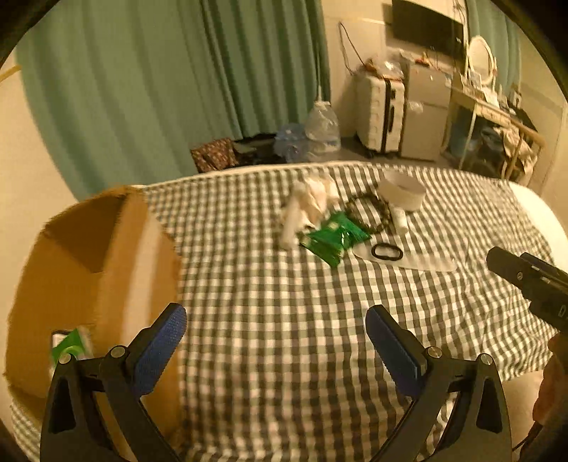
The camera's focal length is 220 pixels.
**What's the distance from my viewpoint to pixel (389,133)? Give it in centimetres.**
126.6 cm.

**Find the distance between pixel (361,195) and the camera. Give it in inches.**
It's roughly 12.6 in from the lens.

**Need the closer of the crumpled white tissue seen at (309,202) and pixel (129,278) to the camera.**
Pixel (129,278).

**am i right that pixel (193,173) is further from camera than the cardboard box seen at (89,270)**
yes

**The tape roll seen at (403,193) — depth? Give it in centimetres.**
Roughly 27.2 cm.

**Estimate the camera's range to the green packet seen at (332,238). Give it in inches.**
Roughly 10.6 in.

